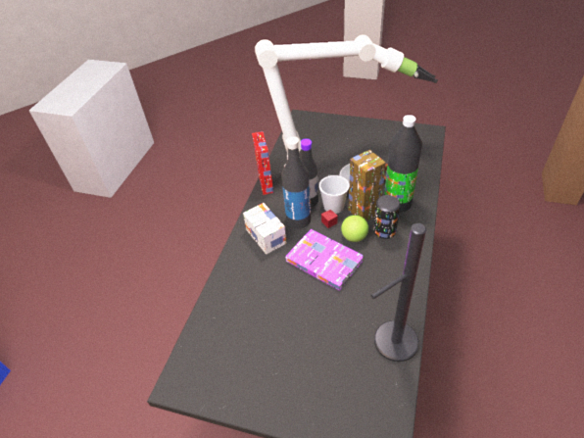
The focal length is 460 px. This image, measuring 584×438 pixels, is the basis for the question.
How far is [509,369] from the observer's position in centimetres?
178.8

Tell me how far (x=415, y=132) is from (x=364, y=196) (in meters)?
0.223

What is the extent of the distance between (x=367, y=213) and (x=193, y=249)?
120.1cm

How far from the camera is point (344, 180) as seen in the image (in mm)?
1400

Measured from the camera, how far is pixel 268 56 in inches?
48.06

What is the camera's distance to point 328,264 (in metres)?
1.269

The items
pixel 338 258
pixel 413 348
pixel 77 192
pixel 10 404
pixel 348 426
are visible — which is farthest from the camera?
pixel 77 192

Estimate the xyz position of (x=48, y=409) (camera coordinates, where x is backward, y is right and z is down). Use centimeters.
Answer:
(-180.5, -94.4, 73.7)

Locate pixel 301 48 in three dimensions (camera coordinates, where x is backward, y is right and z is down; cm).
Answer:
(-126.0, 2.6, -46.5)

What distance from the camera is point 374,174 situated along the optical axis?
4.176 feet

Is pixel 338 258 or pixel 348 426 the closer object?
pixel 348 426

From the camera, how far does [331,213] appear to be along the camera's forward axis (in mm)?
1382

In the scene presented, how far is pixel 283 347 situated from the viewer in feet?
3.702

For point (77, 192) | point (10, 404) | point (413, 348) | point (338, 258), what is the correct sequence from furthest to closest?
point (77, 192)
point (10, 404)
point (338, 258)
point (413, 348)

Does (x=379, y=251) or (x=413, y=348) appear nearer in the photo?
(x=413, y=348)

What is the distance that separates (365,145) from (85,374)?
144.4 centimetres

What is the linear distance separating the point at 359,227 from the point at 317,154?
43.3 cm

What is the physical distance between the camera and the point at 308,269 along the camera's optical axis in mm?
1266

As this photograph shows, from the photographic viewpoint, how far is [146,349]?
195.4cm

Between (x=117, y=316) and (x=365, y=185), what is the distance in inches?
54.01

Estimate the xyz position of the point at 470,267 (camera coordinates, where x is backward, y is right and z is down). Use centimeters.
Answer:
(-213.4, 83.1, 22.3)

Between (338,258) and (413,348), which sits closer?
(413,348)

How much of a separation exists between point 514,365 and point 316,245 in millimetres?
1060
